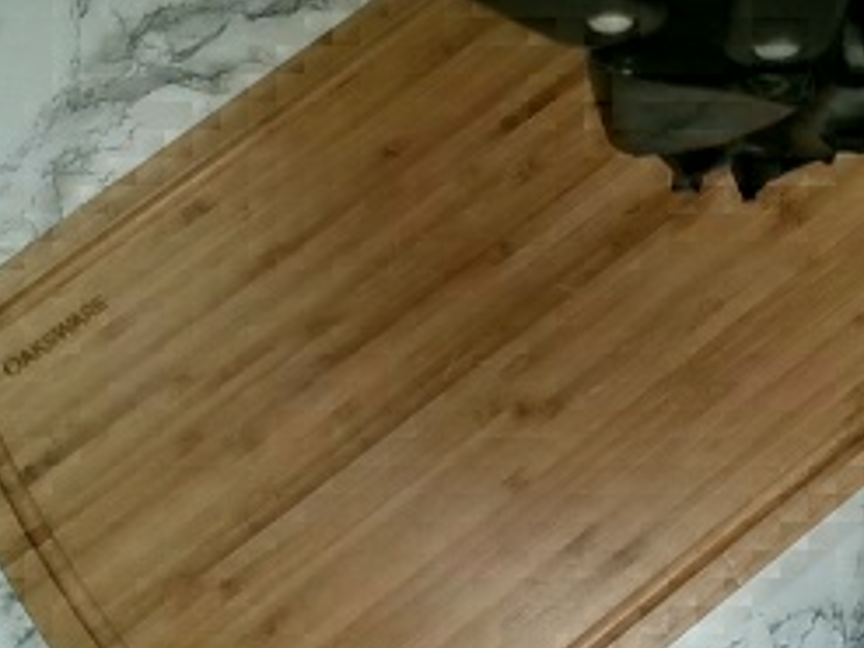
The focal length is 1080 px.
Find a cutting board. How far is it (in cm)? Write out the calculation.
Position in the image: (473, 436)
Edges: (271, 77), (677, 634)
Apparent size = √((677 - 271)² + (634 - 77)²) = 689 px
Real size ≈ 29.3 cm
Depth = focal length · real size / apparent size = 1080 · 29.3 / 689 = 45.9 cm
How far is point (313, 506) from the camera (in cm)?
43.6
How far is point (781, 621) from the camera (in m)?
0.437
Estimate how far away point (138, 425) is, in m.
0.444
